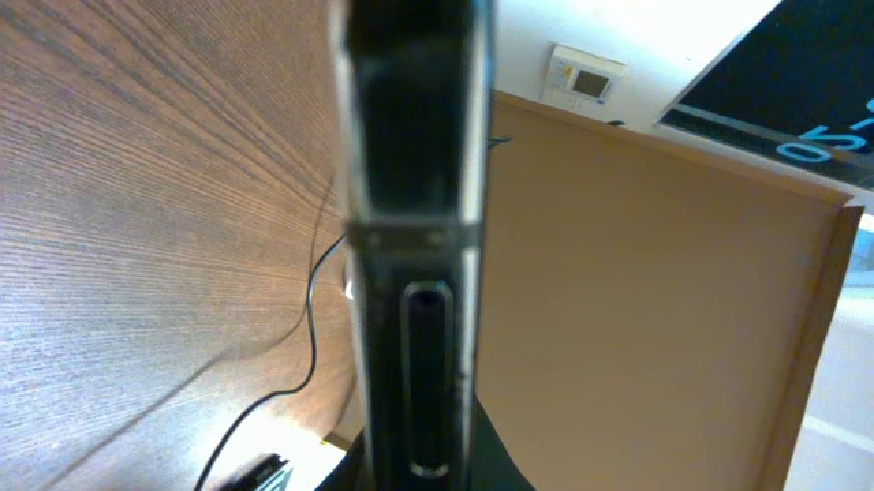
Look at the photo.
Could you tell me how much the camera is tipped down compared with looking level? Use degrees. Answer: 8 deg.
